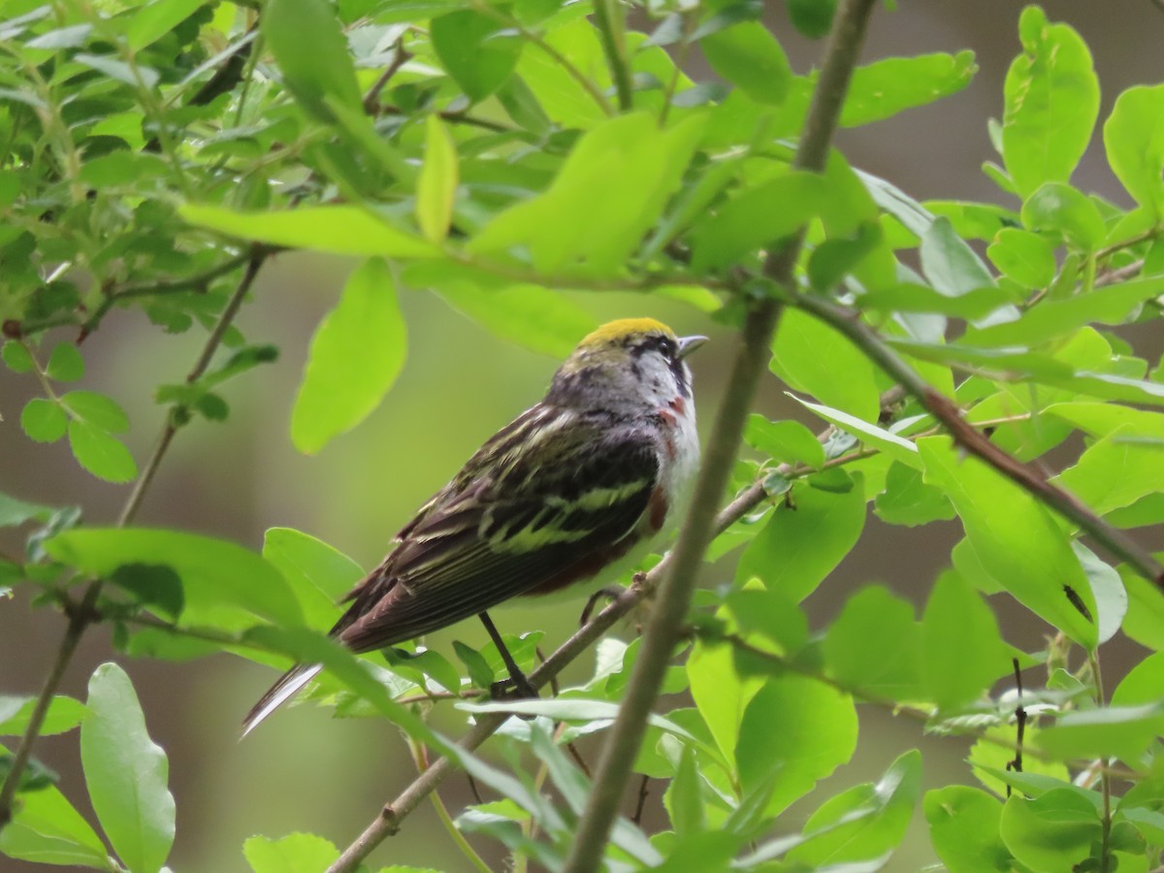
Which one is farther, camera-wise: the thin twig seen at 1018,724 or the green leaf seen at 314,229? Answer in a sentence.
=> Of the pair the thin twig seen at 1018,724 and the green leaf seen at 314,229, the one farther out is the thin twig.
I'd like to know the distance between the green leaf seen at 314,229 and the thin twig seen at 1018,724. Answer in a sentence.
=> The actual distance between the green leaf seen at 314,229 and the thin twig seen at 1018,724 is close to 0.225 m.
